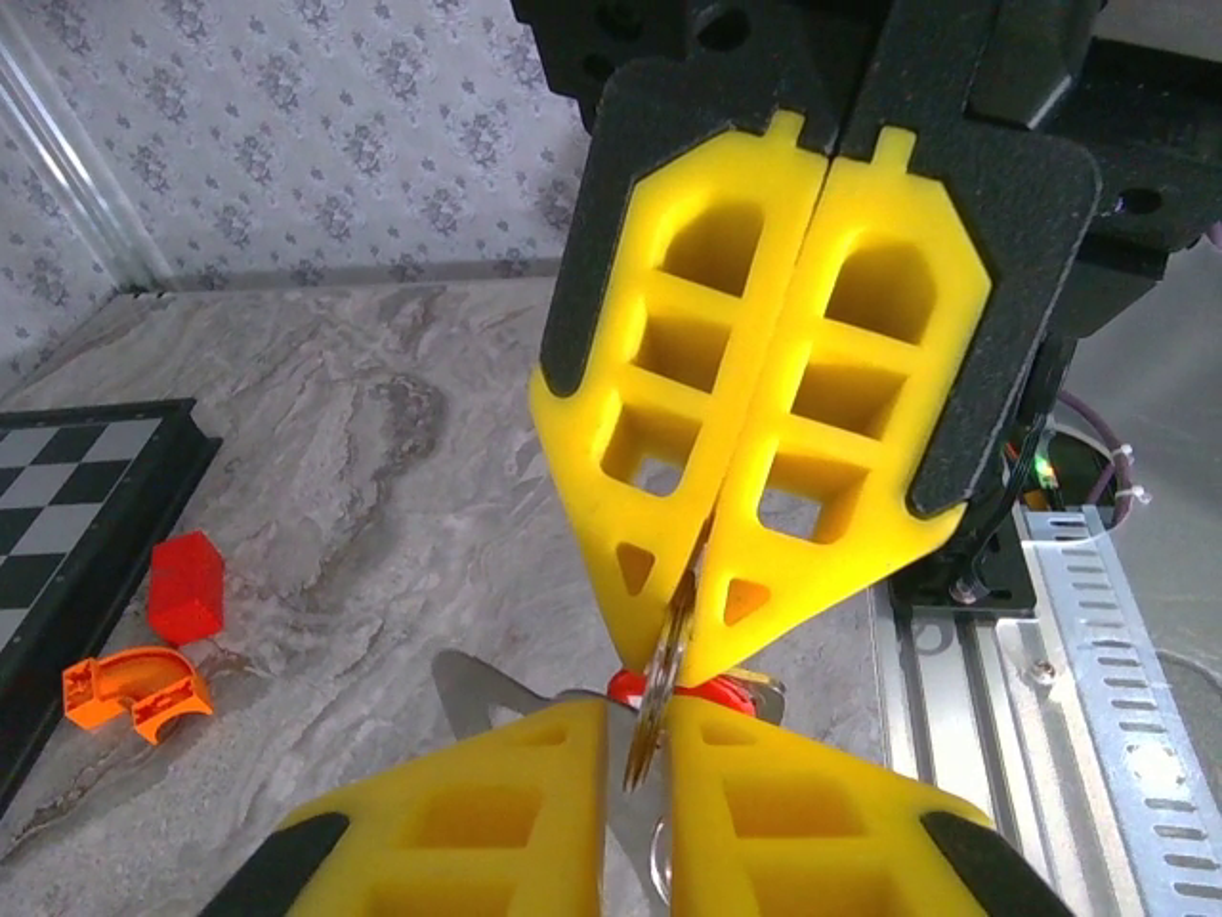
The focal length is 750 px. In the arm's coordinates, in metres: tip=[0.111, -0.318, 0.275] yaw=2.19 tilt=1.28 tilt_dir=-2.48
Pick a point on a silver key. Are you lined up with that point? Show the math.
Silver key: pixel (657, 692)
Spot straight below the gripper: below the image
Offset right in the image ≈ 0.004 m
Offset up in the image ≈ 0.001 m
Image right, in the arm's axes = (cos(yaw), sin(yaw)) = (cos(2.19), sin(2.19)) = (-0.580, 0.814)
Image up, in the arm's axes = (-sin(yaw), cos(yaw)) = (-0.814, -0.580)
Move = offset right * image right + offset up * image up = 0.004 * (-0.580, 0.814) + 0.001 * (-0.814, -0.580) = (-0.003, 0.003) m
New position = tip + move = (0.111, -0.318) + (-0.003, 0.003) = (0.108, -0.315) m
Distance to move = sqrt((-0.003)^2 + 0.003^2) = 0.004 m
Lined up (within 0.02 m)? 0.004 < 0.02, so yes
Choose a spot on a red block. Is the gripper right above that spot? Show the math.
Red block: pixel (188, 583)
Spot straight below the gripper: below the image
Offset right in the image ≈ -0.287 m
Offset up in the image ≈ 0.222 m
Image right, in the arm's axes = (cos(yaw), sin(yaw)) = (cos(2.19), sin(2.19)) = (-0.580, 0.814)
Image up, in the arm's axes = (-sin(yaw), cos(yaw)) = (-0.814, -0.580)
Move = offset right * image right + offset up * image up = -0.287 * (-0.580, 0.814) + 0.222 * (-0.814, -0.580) = (-0.014, -0.362) m
New position = tip + move = (0.111, -0.318) + (-0.014, -0.362) = (0.097, -0.680) m
Distance to move = sqrt((-0.014)^2 + (-0.362)^2) = 0.362 m
Lined up (within 0.02 m)? 0.362 >= 0.02, so no
